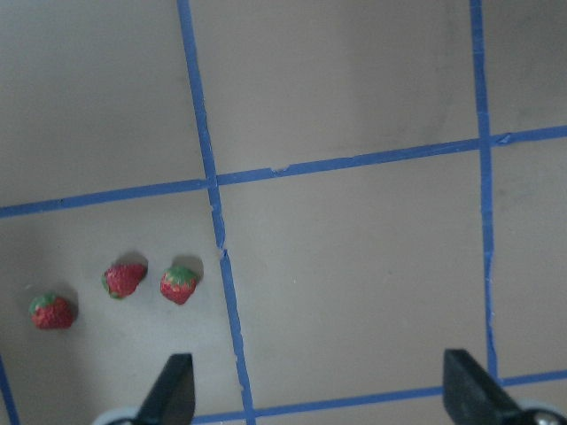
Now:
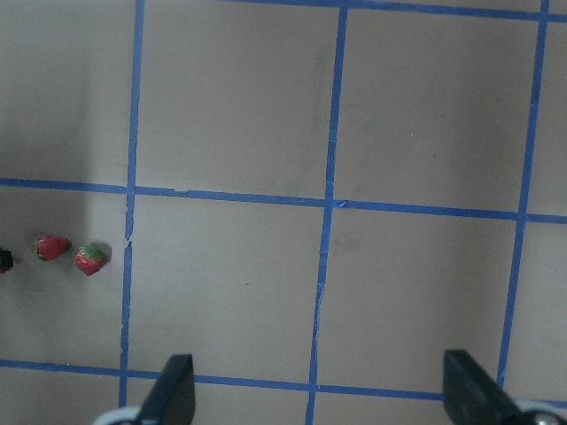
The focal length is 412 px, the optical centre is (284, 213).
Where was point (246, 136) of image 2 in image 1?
[356, 73]
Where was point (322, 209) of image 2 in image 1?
[477, 152]
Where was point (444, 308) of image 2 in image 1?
out of view
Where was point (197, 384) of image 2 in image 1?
[344, 409]
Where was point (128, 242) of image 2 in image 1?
[223, 250]
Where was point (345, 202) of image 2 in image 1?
[508, 135]
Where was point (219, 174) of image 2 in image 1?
[327, 135]
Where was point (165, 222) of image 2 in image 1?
[266, 215]
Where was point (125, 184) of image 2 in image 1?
[202, 176]
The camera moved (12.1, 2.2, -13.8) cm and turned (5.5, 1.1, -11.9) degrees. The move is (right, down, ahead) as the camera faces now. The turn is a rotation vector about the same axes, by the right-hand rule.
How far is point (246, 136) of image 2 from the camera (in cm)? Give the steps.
Same point in image 1: (356, 73)
Lens distortion: small
Without the rotation = (356, 73) rotated by (-5.5, -1.1, 11.9) degrees = (369, 132)
Disparity in x = 369 - 246 = 123 px
Pixels from centre = 369 - 284 = 85 px
Depth = (focal length * move right - pixels from centre * move ahead) / disparity = (412 * 12.1 - 85 * (-13.8)) / 123 = (4985.2 - (-1173)) / 123 = 6158.2 / 123 = 50.1 cm
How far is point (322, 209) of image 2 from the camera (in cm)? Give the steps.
Same point in image 1: (477, 152)
Lens distortion: small
Without the rotation = (477, 152) rotated by (-5.5, -1.1, 11.9) degrees = (471, 232)
Disparity in x = 471 - 322 = 149 px
Pixels from centre = 471 - 284 = 187 px
Depth = (focal length * move right - pixels from centre * move ahead) / disparity = (412 * 12.1 - 187 * (-13.8)) / 149 = (4985.2 - (-2580.6)) / 149 = 7565.8 / 149 = 50.8 cm
